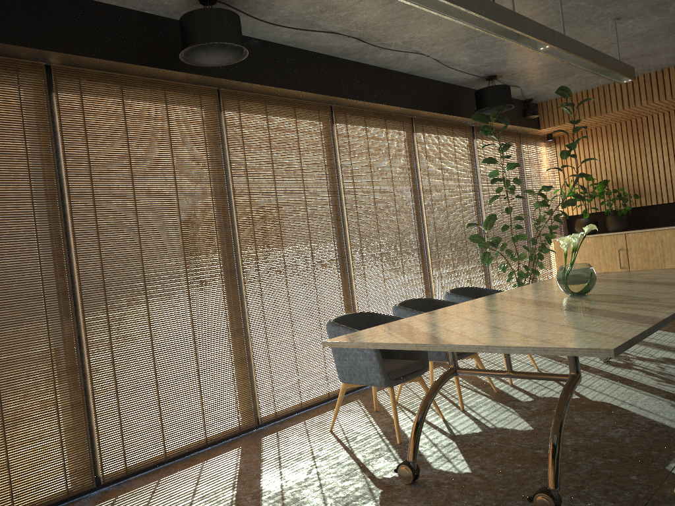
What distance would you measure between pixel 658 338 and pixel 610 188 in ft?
11.9

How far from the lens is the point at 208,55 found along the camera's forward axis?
4.28 metres

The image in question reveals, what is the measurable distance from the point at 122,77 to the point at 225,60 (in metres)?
0.84

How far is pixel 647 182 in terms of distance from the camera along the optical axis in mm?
9478

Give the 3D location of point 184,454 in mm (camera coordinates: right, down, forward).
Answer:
(-1228, 1625, 4703)

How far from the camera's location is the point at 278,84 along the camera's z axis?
542 cm

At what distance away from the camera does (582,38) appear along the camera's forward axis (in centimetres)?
640

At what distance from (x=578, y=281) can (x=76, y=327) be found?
12.2ft

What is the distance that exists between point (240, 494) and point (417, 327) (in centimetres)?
158

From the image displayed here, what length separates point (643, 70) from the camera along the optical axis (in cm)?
816

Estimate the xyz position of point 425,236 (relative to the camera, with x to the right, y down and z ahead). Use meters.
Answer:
(1.11, -0.20, 7.37)

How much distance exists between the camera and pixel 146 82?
4708mm

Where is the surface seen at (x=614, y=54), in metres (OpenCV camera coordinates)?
(3.40, -2.44, 7.17)

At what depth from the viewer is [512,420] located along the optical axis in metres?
4.64

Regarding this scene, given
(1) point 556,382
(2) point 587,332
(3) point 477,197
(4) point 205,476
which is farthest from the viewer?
(3) point 477,197

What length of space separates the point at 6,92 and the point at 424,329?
322 centimetres

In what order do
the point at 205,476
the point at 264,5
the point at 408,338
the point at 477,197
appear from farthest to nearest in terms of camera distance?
the point at 477,197 → the point at 264,5 → the point at 205,476 → the point at 408,338

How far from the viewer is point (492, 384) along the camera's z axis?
216 inches

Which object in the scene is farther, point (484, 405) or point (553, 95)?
point (553, 95)

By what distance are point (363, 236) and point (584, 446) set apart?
3.25m

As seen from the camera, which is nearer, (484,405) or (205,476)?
(205,476)

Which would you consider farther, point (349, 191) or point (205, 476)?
point (349, 191)

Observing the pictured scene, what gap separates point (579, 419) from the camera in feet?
14.7
